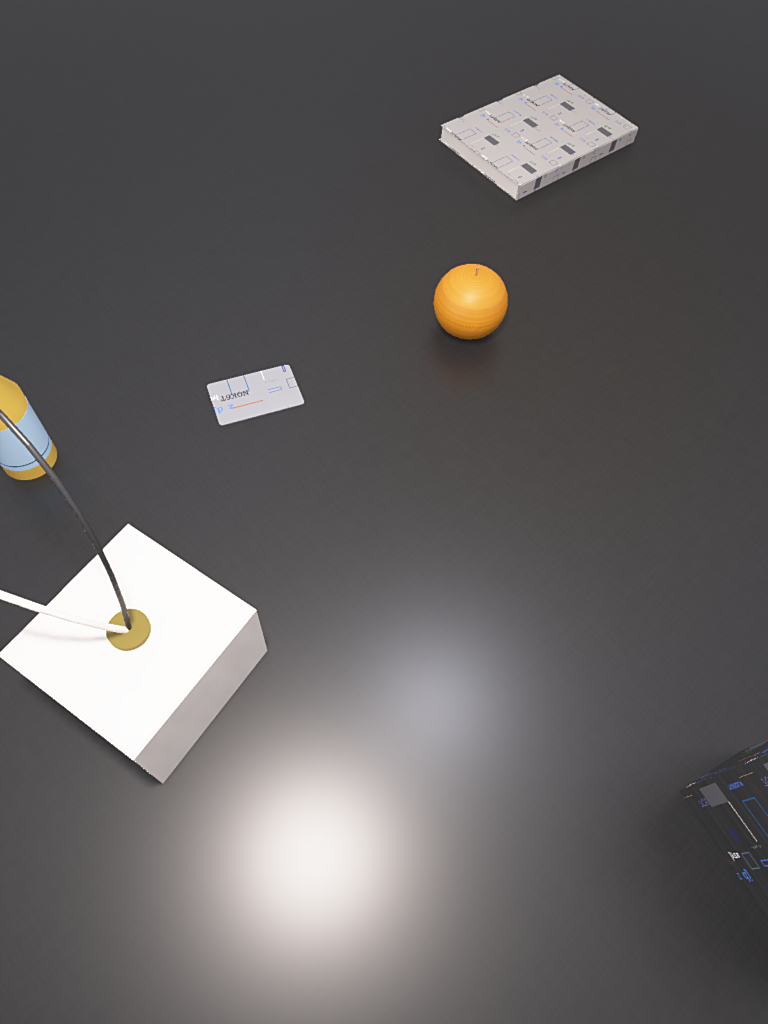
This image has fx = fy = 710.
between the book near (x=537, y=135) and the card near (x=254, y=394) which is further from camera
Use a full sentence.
Checking the book near (x=537, y=135) against the card near (x=254, y=394), the farther from the camera turns out to be the book.
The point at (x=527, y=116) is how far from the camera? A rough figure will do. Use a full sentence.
The distance between the lens and the point at (x=527, y=116) is 94cm.
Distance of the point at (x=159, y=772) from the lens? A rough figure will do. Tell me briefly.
The point at (x=159, y=772) appears at a camera distance of 50cm.
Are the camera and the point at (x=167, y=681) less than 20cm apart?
no
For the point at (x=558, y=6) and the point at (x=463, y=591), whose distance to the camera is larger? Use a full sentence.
In this photo, of the point at (x=558, y=6) and the point at (x=463, y=591), the more distant one is the point at (x=558, y=6).
